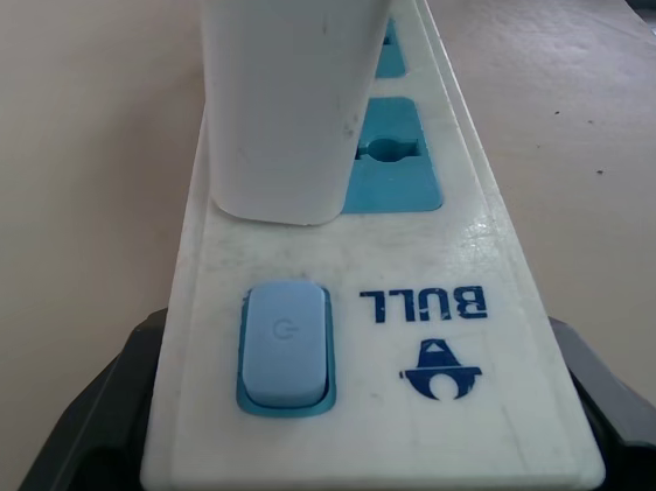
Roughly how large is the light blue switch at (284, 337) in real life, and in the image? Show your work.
Physical span ≈ 1.9 cm
Edges: (284, 281), (284, 408)
Apparent span = 408 − 281 = 127 px
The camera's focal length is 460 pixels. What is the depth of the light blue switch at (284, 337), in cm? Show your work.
Depth = focal length × physical span ÷ apparent span = 460 × 1.9 ÷ 127 = 6.9 cm
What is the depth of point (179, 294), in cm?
7.4
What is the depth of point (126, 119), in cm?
14.8
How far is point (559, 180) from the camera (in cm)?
13.3
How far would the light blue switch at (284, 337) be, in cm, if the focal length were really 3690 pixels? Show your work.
Depth = focal length × physical span ÷ apparent span = 3690 × 1.9 ÷ 127 = 55.2 cm
